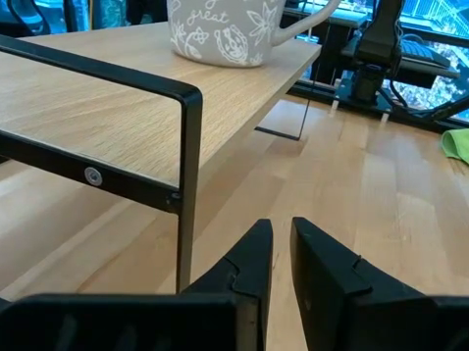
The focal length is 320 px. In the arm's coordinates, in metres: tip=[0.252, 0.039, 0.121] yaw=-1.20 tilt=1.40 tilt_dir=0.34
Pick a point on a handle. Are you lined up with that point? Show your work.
Handle: pixel (285, 33)
Spot straight below the gripper: below the picture
Error right in the picture ≈ 0.008 m
Error up in the picture ≈ 0.206 m
Picture right, in the arm's axes = (cos(yaw), sin(yaw)) = (cos(-1.20), sin(-1.20)) = (0.362, -0.932)
Picture up, in the arm's axes = (-sin(yaw), cos(yaw)) = (0.932, 0.362)
Move = error right × picture right + error up × picture up = 0.008 × (0.362, -0.932) + 0.206 × (0.932, 0.362) = (0.195, 0.067) m
Goal = tip + move = (0.252, 0.039) + (0.195, 0.067) = (0.447, 0.106) m
Distance to move = √(0.195² + 0.067²) = 0.206 m
Lined up (within 0.02 m)? 0.206 ≥ 0.02, so no
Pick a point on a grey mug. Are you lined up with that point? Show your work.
Grey mug: pixel (226, 30)
Spot straight below the gripper: below the picture
Error right in the picture ≈ -0.039 m
Error up in the picture ≈ 0.180 m
Picture right, in the arm's axes = (cos(yaw), sin(yaw)) = (cos(-1.20), sin(-1.20)) = (0.362, -0.932)
Picture up, in the arm's axes = (-sin(yaw), cos(yaw)) = (0.932, 0.362)
Move = error right × picture right + error up × picture up = -0.039 × (0.362, -0.932) + 0.180 × (0.932, 0.362) = (0.154, 0.102) m
Goal = tip + move = (0.252, 0.039) + (0.154, 0.102) = (0.406, 0.141) m
Distance to move = √(0.154² + 0.102²) = 0.185 m
Lined up (within 0.02 m)? 0.185 ≥ 0.02, so no
